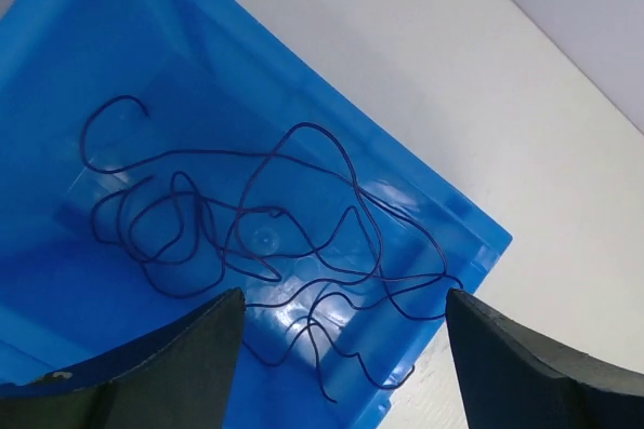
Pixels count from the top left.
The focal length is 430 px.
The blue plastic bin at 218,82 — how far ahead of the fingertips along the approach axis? 0.160 m.
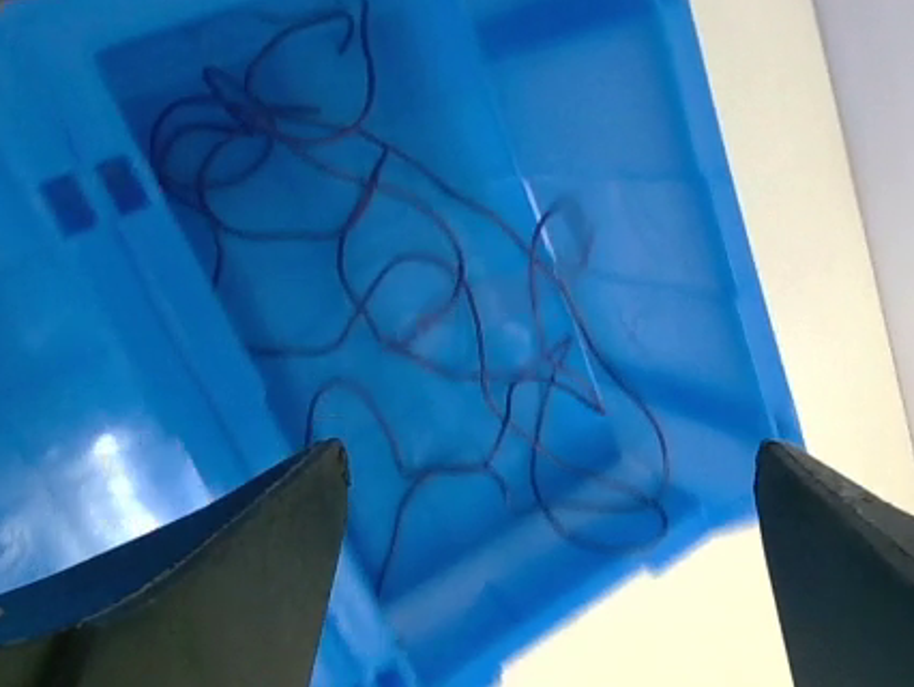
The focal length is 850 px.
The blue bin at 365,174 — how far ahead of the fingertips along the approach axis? 0.160 m.
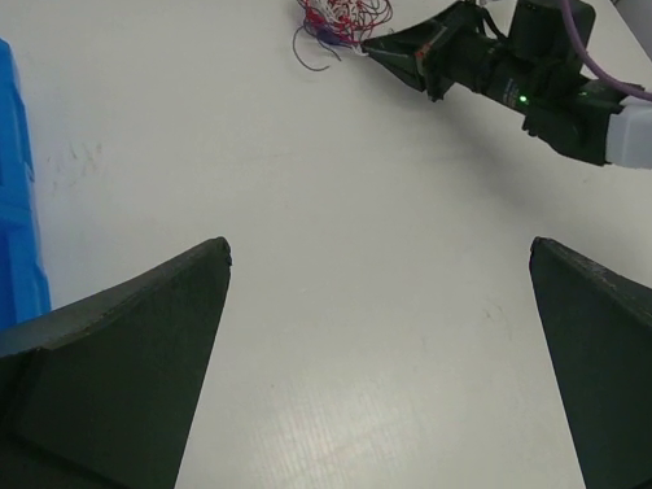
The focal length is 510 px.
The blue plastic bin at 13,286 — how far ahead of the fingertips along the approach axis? 0.076 m.
